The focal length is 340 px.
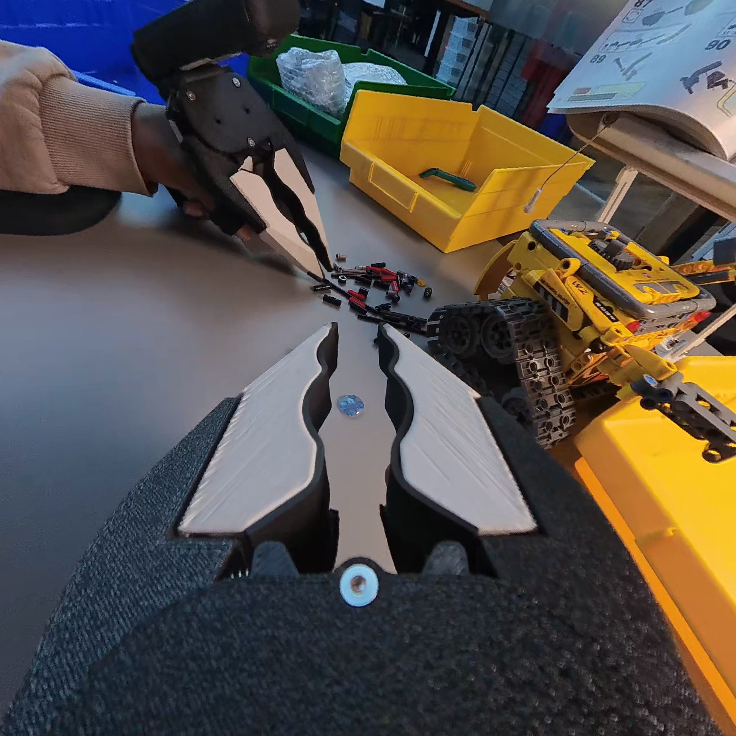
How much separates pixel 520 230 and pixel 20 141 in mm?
556

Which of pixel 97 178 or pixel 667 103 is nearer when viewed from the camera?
pixel 667 103

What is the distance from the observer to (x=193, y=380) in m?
0.215

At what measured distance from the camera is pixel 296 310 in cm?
28.2

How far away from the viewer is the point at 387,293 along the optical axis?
1.058 feet

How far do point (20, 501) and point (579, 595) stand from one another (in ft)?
0.701

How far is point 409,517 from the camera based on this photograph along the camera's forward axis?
73 millimetres

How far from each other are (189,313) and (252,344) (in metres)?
0.053

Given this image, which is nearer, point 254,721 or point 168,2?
point 254,721

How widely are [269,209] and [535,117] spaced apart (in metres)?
5.176

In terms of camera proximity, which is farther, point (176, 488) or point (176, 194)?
point (176, 194)

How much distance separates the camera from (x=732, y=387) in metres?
0.220

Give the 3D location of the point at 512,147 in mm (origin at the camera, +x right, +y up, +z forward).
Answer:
(233, 353, 549)

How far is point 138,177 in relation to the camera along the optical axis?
27.2 centimetres

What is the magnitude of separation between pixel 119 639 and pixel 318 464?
0.040 m

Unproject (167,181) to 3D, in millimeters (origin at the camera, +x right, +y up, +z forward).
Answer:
(-160, 149, 272)

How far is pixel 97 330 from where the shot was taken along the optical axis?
22.0cm

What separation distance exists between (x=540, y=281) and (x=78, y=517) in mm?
266

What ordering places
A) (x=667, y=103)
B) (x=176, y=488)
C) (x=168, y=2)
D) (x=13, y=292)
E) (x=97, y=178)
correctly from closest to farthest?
(x=176, y=488)
(x=13, y=292)
(x=667, y=103)
(x=97, y=178)
(x=168, y=2)

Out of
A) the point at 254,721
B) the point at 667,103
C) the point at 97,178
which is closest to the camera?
the point at 254,721

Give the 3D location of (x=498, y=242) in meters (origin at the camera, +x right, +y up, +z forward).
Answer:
(0.180, 0.172, 0.474)

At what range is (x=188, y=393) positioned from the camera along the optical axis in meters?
0.208

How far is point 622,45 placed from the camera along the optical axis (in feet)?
0.967
